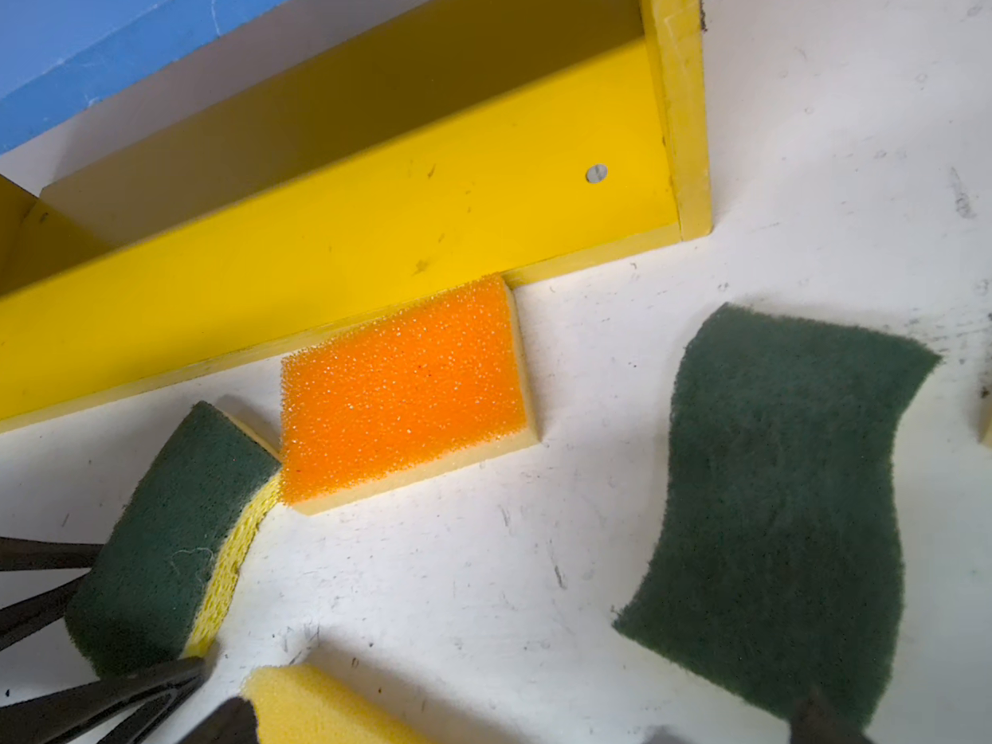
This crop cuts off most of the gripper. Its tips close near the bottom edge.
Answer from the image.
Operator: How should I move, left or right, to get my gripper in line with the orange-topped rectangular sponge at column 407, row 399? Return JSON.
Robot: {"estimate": "left"}
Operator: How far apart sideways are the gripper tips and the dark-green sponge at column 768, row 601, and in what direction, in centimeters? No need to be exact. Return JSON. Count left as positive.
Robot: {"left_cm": -7}
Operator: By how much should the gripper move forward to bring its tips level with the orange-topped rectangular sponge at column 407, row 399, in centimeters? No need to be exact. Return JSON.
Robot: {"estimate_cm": 14}
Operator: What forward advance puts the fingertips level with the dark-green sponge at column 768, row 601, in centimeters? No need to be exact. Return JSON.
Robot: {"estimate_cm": 5}
